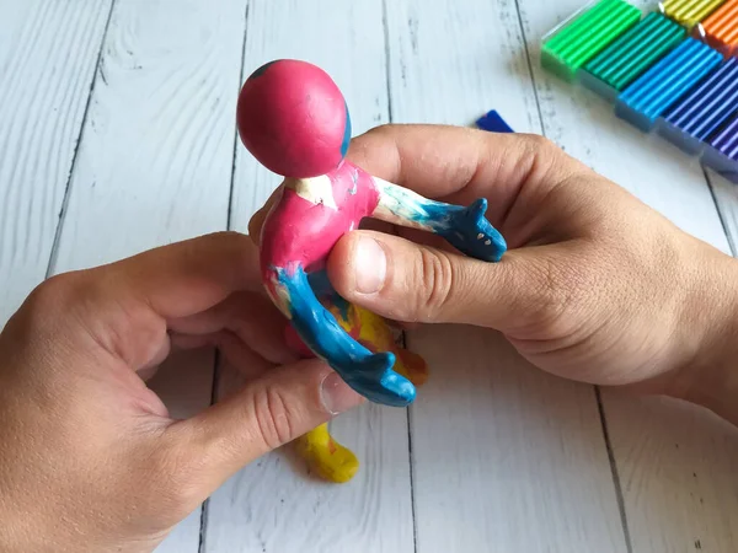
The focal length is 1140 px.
[INFO] estimated depth of the plasticine figure located at 315,225: 31.9 centimetres.
